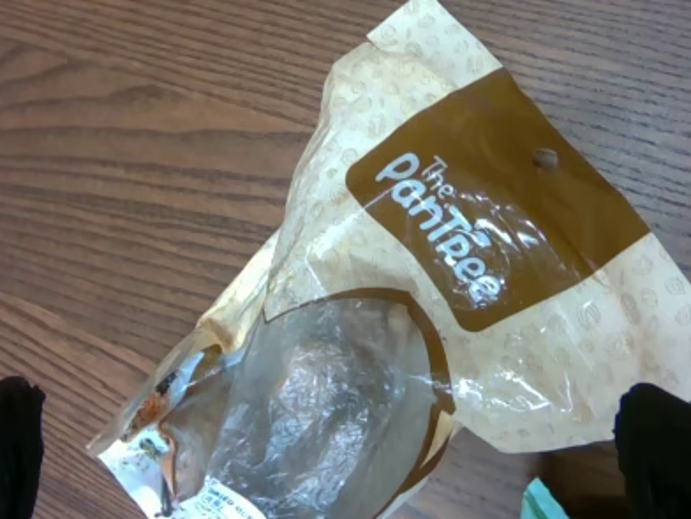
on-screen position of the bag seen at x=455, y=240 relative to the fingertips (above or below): above
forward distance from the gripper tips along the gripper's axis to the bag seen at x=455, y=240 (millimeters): 79
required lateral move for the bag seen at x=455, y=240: right
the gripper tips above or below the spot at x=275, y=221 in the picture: below
